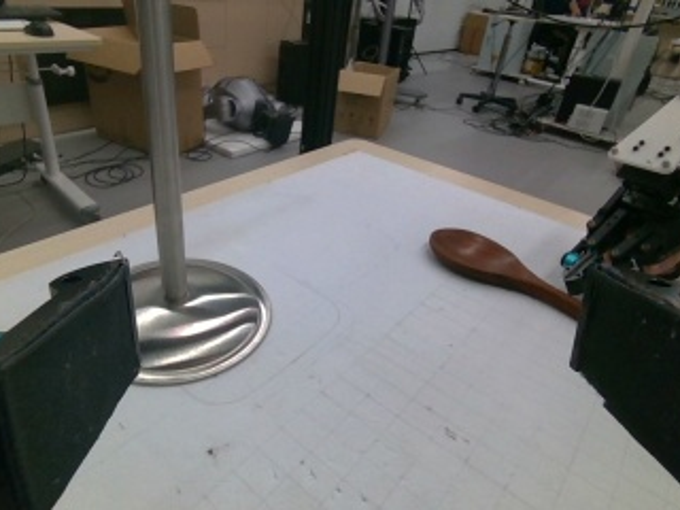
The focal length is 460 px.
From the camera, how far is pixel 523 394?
0.33 meters

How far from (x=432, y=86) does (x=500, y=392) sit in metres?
4.40

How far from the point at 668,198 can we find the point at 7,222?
1859mm

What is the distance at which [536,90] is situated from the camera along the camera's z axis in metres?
3.96

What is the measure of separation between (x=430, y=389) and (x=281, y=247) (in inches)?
8.14

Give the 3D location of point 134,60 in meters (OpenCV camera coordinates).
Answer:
(-0.866, -0.820, 1.880)

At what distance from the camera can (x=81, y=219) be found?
1.62m

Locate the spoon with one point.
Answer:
(494, 264)

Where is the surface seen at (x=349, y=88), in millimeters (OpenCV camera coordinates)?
(50, -963, 2671)

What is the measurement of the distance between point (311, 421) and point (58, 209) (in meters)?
1.76

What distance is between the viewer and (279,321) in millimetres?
363

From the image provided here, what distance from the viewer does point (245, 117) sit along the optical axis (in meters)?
2.45

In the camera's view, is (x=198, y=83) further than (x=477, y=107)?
No

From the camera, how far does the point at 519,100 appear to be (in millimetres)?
3730

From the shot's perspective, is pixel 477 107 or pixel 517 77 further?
pixel 517 77

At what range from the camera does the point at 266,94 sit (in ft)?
8.28

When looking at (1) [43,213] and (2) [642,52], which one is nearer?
(1) [43,213]

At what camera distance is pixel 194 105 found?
2160mm
